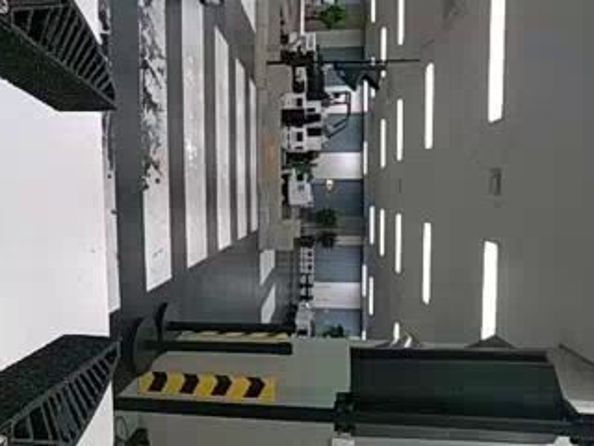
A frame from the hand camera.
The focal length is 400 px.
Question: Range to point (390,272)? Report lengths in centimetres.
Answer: ~883.8 cm

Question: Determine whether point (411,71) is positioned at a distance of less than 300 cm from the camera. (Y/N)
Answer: N

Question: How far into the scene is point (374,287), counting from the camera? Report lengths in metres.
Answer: ~9.457 m

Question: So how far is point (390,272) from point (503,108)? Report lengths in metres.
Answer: ~5.510 m

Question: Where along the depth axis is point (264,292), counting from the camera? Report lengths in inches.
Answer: ~282.9 in

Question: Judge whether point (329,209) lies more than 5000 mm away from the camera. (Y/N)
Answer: Y

